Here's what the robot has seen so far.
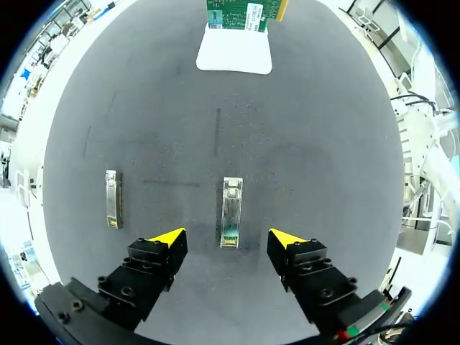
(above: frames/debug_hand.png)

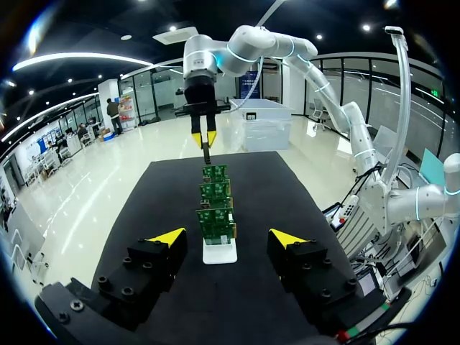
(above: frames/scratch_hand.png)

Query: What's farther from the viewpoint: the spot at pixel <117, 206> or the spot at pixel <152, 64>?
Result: the spot at pixel <152, 64>
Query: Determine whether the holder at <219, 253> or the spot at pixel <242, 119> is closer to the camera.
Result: the holder at <219, 253>
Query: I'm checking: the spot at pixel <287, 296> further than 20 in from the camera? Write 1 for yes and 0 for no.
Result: 0
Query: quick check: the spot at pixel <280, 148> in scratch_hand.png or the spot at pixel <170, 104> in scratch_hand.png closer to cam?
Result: the spot at pixel <280, 148> in scratch_hand.png
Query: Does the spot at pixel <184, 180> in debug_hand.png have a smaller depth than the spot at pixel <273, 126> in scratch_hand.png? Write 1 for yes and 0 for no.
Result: 1
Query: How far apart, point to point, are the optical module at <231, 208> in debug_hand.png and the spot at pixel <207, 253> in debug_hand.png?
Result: 1.8 in
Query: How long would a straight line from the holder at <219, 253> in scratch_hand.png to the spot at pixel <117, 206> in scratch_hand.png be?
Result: 76.4 in
